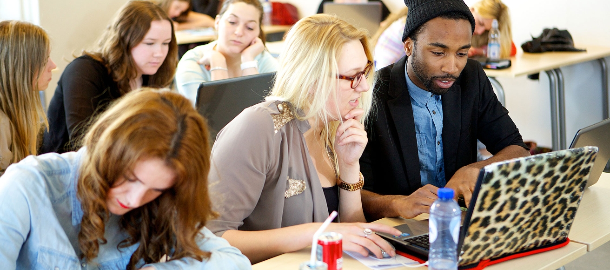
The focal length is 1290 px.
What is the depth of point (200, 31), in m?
8.241
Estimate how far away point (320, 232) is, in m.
2.542
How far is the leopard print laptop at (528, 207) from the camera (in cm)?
268.2
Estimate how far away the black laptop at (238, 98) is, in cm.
325.7
